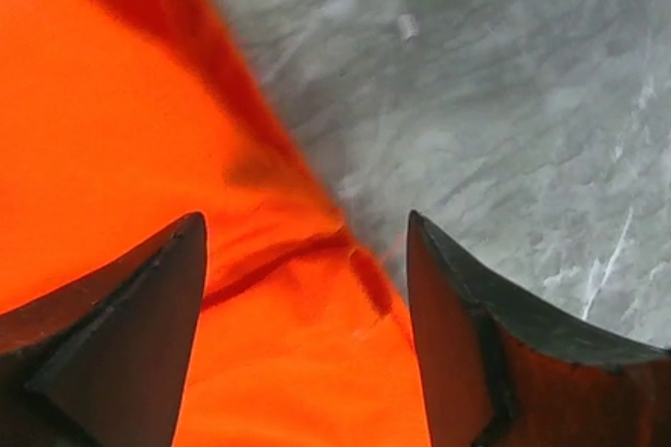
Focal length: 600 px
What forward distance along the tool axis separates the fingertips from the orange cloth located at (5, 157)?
2.7 centimeters

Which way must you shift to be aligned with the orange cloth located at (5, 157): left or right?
left

